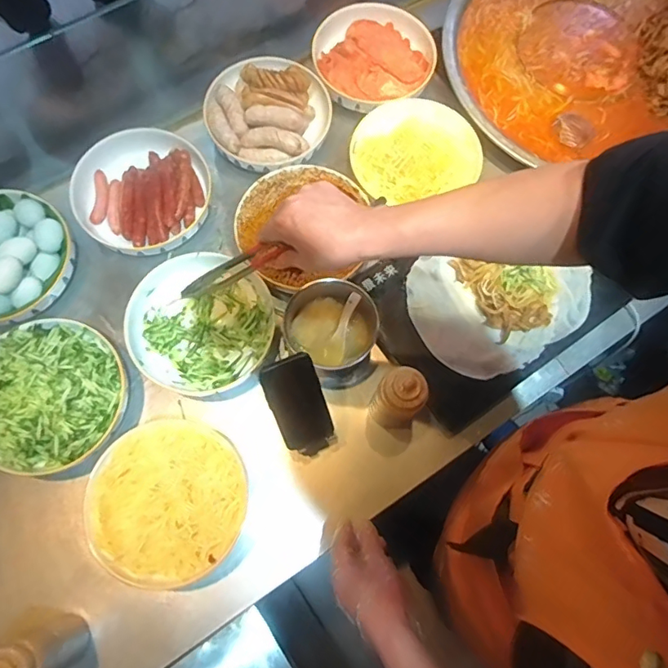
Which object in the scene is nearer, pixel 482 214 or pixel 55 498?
pixel 482 214

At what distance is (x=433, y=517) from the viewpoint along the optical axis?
51.91 inches

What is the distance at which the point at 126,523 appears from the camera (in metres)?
0.688

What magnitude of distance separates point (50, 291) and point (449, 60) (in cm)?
80.5

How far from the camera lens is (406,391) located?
2.207 ft

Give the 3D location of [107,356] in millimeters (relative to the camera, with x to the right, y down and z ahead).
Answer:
(-346, 34, 791)

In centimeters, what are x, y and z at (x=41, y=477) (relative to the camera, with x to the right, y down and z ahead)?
(-42.4, 20.7, 75.0)

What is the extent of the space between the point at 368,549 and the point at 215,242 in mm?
571

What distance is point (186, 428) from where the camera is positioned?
2.460ft

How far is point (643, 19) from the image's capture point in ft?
3.322

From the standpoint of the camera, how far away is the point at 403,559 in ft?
4.149

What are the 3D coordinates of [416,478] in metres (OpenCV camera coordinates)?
(0.127, 0.222, 0.795)

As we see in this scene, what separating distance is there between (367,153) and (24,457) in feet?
2.416

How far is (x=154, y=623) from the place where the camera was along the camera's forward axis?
28.55 inches

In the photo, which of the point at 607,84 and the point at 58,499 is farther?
the point at 607,84

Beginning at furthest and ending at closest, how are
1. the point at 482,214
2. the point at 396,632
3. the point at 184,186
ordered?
the point at 184,186
the point at 396,632
the point at 482,214

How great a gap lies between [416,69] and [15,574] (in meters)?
1.055

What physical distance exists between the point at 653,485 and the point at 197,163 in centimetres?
81.3

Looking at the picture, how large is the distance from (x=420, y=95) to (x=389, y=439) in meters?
0.626

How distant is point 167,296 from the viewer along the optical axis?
837mm

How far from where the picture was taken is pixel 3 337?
765 mm

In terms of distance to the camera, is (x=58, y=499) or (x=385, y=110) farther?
(x=385, y=110)

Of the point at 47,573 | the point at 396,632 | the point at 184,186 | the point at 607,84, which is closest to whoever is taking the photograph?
the point at 396,632
